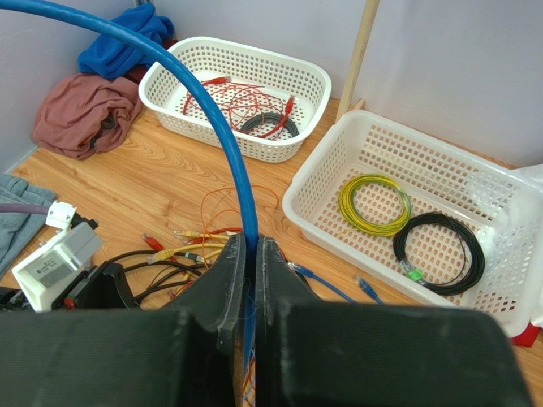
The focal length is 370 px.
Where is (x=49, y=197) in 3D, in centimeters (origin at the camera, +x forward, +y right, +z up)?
(63.4, -40.3, 1.1)

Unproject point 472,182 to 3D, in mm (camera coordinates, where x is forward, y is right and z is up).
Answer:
(622, 332, 34)

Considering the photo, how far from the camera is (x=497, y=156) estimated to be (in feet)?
2.398

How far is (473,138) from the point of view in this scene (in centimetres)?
72.6

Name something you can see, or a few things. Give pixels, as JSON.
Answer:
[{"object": "blue cable", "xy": [206, 102]}]

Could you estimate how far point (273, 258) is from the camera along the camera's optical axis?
0.373 feet

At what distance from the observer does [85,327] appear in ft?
0.107

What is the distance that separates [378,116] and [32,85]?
674mm

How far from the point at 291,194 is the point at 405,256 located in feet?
0.708

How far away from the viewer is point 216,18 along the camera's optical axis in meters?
0.808

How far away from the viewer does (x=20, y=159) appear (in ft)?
2.351

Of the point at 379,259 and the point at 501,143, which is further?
the point at 501,143

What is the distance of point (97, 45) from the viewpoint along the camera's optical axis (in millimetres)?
739

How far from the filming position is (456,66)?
2.097 feet

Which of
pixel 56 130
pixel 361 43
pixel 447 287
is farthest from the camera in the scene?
pixel 56 130

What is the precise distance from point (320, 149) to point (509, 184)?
29.9 centimetres

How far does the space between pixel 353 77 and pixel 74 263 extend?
18.86 inches

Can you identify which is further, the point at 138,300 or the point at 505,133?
the point at 505,133
